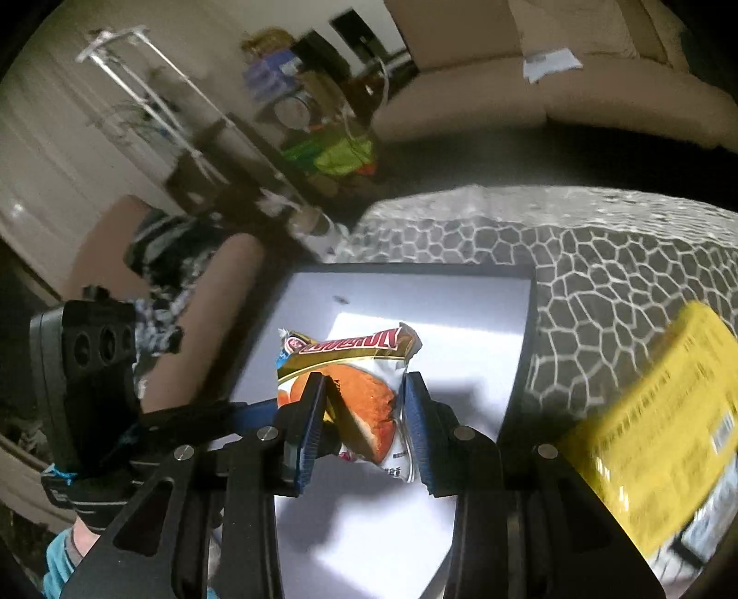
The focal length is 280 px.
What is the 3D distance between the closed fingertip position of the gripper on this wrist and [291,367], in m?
0.037

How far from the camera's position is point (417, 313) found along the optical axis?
12.44 inches

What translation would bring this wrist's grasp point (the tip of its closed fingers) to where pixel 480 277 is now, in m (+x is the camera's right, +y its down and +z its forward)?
(0.089, -0.058, 0.075)

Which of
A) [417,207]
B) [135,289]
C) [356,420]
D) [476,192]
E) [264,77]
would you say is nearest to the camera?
[356,420]

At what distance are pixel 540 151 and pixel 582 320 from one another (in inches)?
27.80

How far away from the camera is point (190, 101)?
82.3cm

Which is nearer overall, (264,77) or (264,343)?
(264,343)

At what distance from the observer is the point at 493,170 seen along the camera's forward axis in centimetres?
80.3

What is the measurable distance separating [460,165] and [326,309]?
77.4 centimetres

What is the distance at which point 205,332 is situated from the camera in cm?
73.1

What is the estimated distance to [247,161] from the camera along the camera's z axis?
123.6 cm

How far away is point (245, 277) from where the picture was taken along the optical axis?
2.701 ft

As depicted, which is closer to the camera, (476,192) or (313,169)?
(476,192)

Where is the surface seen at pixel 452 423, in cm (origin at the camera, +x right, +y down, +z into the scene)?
(2.9, 3.8, 8.2)

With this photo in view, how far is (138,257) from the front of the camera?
762 mm

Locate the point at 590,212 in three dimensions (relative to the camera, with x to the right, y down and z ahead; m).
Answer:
(0.305, -0.125, 0.273)

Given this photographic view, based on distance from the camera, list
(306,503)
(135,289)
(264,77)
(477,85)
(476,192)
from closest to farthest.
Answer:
(306,503) < (476,192) < (477,85) < (135,289) < (264,77)

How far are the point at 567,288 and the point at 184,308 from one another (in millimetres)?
935

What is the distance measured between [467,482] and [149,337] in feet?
3.198

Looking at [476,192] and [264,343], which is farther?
[476,192]

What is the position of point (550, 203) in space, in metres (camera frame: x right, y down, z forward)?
(0.264, -0.144, 0.317)

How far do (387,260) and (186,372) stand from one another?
26.02 inches

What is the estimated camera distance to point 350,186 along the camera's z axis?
1.343 m

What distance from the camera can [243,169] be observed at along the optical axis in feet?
4.167

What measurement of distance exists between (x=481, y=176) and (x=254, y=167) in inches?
42.65

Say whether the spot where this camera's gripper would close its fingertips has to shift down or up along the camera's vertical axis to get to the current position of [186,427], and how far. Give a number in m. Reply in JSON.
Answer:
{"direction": "down", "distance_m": 0.037}

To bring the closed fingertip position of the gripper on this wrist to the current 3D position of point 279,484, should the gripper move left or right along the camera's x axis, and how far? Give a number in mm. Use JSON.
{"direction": "left", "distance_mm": 23}
